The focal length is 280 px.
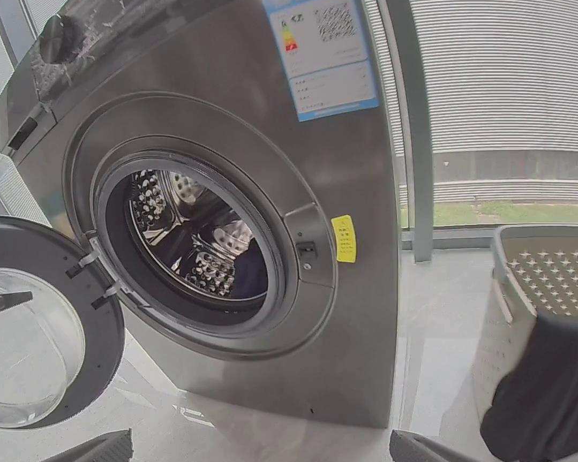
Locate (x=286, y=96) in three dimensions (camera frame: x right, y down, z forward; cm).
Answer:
(0.0, -11.4, 23.1)

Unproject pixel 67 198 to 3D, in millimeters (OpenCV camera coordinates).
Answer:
(-359, -71, 379)

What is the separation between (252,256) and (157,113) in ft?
1.041

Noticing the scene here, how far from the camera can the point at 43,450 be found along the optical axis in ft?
1.691

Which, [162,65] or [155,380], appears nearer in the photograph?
[162,65]

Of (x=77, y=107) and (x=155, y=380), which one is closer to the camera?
(x=77, y=107)

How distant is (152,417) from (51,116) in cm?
77.4

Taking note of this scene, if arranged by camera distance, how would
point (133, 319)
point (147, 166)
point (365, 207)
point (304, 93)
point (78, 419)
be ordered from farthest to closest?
point (78, 419) > point (133, 319) > point (147, 166) > point (365, 207) > point (304, 93)

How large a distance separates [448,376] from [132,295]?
29.16 inches

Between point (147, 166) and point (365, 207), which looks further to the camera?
point (147, 166)

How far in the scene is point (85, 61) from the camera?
0.238m

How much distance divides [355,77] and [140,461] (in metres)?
0.875

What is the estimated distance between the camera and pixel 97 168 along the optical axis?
336 millimetres

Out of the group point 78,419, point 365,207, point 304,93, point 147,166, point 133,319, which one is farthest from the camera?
point 78,419

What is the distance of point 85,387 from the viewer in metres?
0.415

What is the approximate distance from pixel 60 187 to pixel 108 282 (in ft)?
0.641

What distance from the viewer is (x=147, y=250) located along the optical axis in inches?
19.70

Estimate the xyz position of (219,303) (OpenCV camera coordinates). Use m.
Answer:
(-0.132, 0.137, 0.506)

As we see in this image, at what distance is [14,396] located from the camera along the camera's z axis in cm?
32.0

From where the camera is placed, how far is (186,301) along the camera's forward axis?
1.652 feet

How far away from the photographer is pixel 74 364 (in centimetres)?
39.5

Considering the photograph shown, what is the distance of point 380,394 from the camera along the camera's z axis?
1.358 feet

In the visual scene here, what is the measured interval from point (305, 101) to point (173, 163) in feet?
0.523
